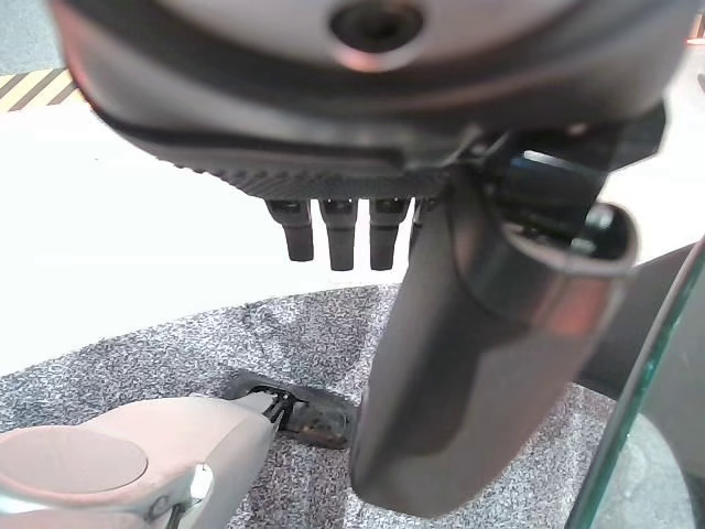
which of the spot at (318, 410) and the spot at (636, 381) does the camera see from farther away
the spot at (318, 410)

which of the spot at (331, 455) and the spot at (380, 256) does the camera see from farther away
the spot at (331, 455)

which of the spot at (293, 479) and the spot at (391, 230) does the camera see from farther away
the spot at (293, 479)

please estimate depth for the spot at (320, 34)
approx. 0.044m

